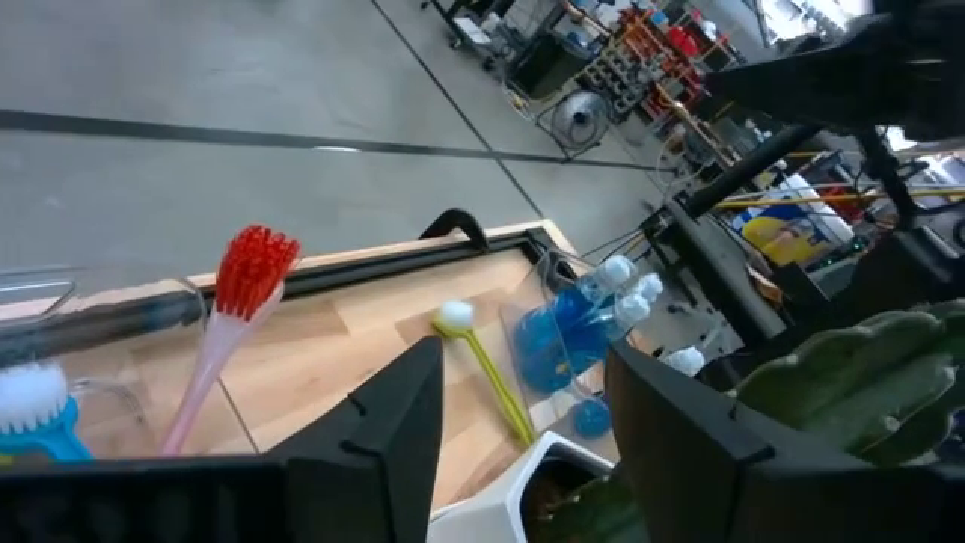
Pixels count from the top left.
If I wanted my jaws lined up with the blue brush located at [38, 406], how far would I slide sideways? 248 millimetres left
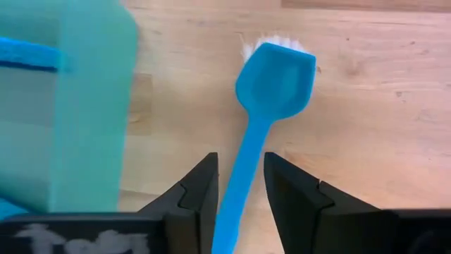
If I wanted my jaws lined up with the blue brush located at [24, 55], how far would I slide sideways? 121 millimetres left
